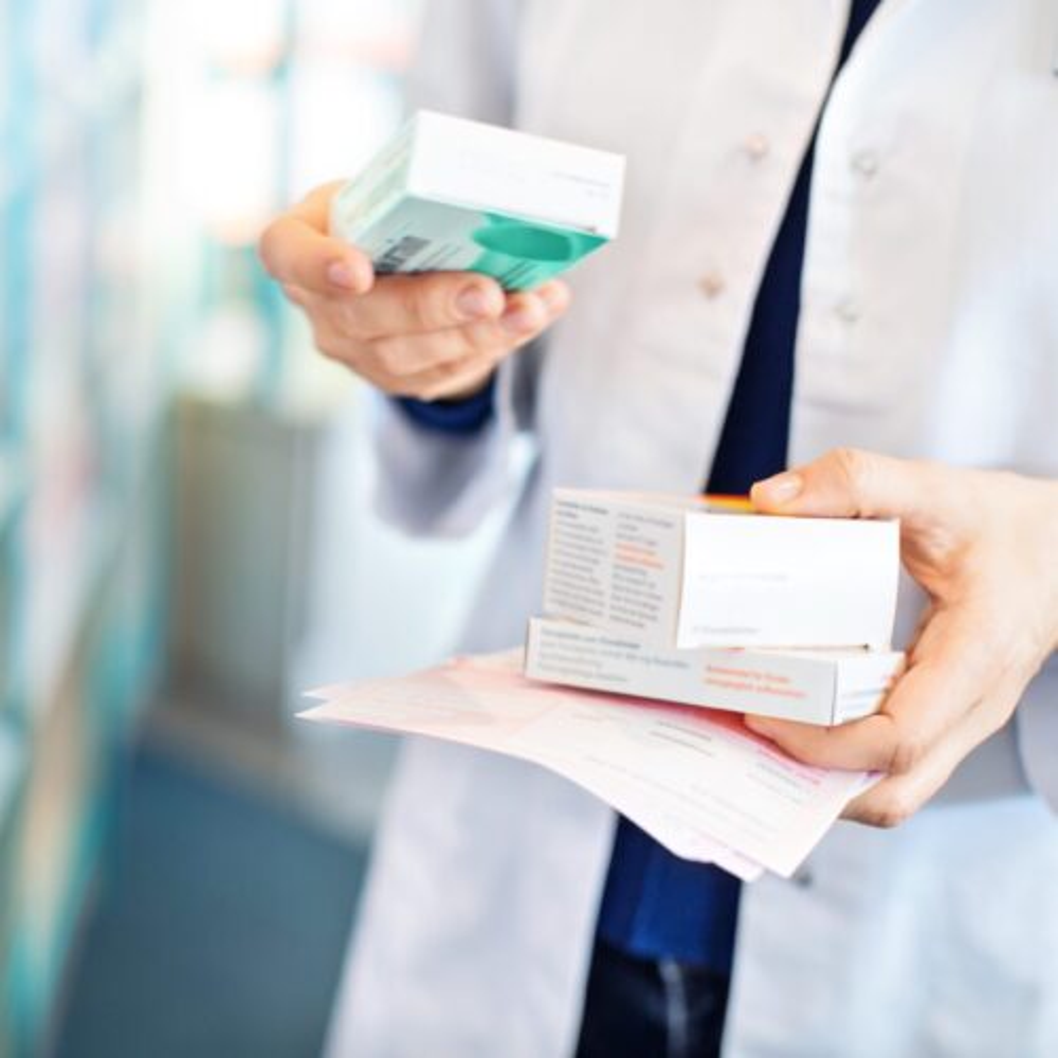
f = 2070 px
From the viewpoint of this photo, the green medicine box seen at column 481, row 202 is 54.8cm away.
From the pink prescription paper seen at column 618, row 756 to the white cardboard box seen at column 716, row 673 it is 3.7cm.
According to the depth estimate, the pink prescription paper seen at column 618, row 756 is 56.2cm from the camera.
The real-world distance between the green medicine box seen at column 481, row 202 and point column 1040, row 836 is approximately 29.7cm.
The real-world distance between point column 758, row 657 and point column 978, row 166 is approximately 18.8cm.
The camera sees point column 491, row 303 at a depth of 61.3cm.
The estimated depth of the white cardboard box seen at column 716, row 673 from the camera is 57.5cm.
